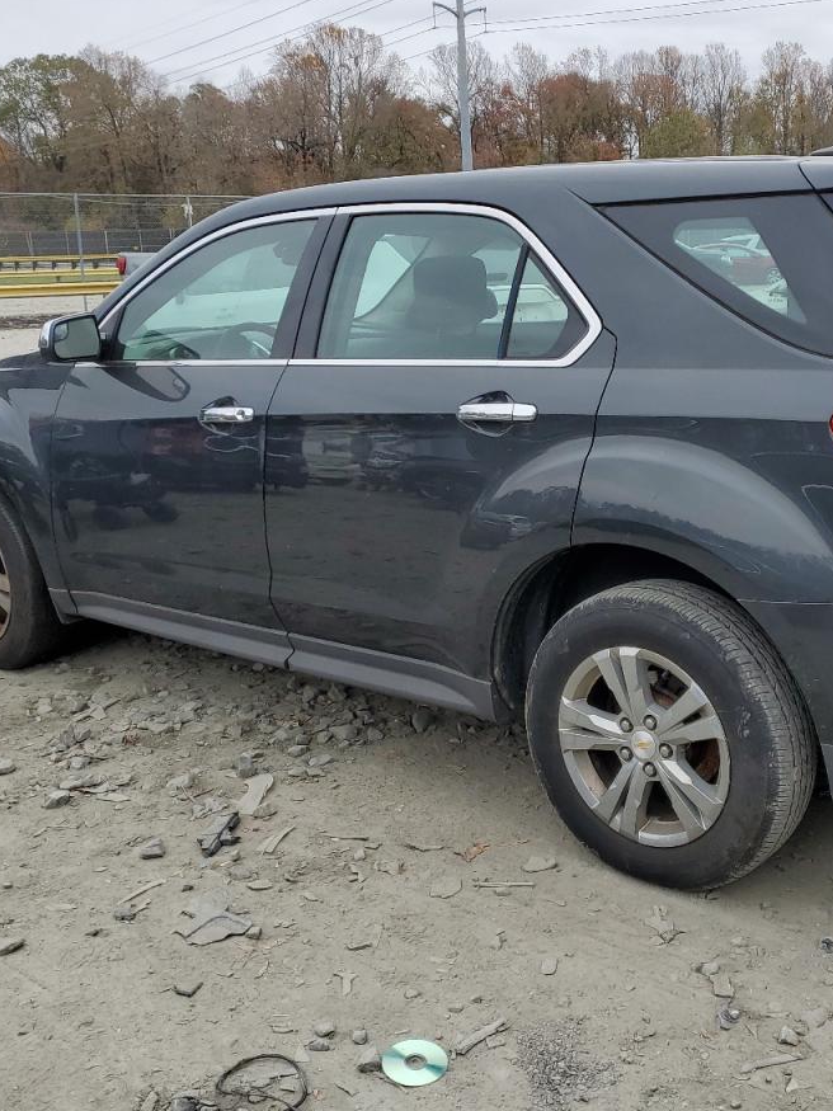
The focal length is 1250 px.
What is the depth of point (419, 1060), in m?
2.523
